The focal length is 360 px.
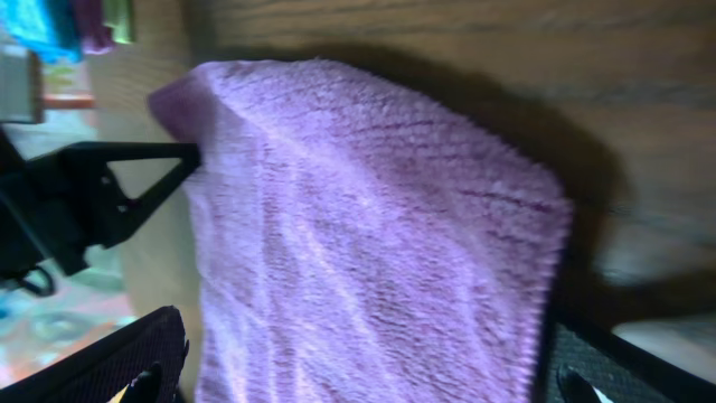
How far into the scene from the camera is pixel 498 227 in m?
0.095

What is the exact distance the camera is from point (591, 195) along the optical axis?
81 millimetres

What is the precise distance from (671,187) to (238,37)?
0.200 m

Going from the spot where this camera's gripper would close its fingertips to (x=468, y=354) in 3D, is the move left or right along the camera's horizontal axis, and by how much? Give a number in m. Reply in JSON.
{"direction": "right", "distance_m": 0.035}

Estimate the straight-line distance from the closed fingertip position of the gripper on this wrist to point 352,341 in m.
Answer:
0.068

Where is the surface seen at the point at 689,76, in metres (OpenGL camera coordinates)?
(0.061, 0.022, -0.066)

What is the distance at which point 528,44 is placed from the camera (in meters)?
0.086

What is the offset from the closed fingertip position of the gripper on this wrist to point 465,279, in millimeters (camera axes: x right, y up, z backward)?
(33, 11, -12)

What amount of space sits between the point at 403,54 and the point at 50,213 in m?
0.211

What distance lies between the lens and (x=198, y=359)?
0.403 m

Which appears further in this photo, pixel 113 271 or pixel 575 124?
pixel 113 271

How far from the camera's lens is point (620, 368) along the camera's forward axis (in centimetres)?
6.6

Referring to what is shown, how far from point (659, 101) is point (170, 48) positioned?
32.3cm

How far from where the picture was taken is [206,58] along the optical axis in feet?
0.784

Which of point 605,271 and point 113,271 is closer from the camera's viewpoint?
point 605,271

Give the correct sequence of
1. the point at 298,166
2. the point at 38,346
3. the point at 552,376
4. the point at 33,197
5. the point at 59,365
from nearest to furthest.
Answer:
1. the point at 59,365
2. the point at 552,376
3. the point at 298,166
4. the point at 33,197
5. the point at 38,346

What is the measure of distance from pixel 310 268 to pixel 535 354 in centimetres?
10.5

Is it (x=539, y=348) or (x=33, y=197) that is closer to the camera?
(x=539, y=348)

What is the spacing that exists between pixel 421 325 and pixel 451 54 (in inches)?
3.44

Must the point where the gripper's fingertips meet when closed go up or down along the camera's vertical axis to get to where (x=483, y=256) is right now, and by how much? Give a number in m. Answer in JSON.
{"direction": "up", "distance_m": 0.019}

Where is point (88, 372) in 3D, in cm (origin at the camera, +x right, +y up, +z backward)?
(-4.7, -3.0, -6.3)

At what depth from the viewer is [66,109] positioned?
0.927m

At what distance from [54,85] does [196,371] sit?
881 mm

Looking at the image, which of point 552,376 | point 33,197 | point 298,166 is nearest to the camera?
point 552,376

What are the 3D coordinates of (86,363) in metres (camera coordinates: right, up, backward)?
(-0.048, -0.029, -0.064)

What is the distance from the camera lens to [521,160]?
0.089m

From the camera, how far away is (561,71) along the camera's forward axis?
8.1cm
